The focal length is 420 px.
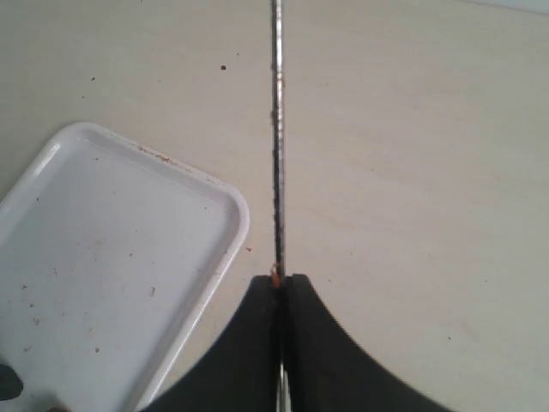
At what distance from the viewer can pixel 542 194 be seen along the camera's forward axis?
26.4 cm

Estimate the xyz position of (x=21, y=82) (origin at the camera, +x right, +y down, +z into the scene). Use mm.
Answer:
(-242, -102, 410)

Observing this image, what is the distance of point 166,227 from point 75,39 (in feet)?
0.788

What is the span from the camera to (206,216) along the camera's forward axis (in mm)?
306

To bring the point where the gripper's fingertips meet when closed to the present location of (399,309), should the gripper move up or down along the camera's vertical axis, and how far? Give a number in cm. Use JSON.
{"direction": "down", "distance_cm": 3.8}

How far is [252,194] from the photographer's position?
12.10 inches

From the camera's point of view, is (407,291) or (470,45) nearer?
(407,291)

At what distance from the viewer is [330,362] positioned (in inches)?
2.93

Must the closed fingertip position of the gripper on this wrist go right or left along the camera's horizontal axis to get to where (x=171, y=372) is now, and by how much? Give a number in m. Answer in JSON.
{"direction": "left", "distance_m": 0.065}

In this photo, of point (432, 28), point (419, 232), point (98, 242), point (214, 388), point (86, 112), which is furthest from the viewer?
point (86, 112)

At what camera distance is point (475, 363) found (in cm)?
23.4

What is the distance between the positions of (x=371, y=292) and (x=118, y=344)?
6.62 inches

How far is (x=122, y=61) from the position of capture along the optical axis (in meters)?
0.396

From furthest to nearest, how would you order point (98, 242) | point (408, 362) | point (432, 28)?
point (432, 28) → point (98, 242) → point (408, 362)

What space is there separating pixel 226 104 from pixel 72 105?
146mm

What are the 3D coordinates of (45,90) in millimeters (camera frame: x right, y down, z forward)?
(-212, -92, 399)

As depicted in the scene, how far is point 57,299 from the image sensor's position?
304 millimetres

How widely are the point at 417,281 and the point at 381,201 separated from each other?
0.057m

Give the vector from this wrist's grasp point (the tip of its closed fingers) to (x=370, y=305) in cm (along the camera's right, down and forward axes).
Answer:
(5.8, 3.7, 13.9)

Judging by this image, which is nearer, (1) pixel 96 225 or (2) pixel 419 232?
(2) pixel 419 232

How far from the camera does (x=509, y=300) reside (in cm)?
24.4

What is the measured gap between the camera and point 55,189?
1.134ft

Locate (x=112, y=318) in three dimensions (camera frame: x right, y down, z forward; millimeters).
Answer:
(-109, 88, 289)

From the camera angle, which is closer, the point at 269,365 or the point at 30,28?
the point at 269,365

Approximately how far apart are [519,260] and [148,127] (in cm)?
28.6

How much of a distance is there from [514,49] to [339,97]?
13.1 centimetres

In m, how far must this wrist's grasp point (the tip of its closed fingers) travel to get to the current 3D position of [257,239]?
0.172
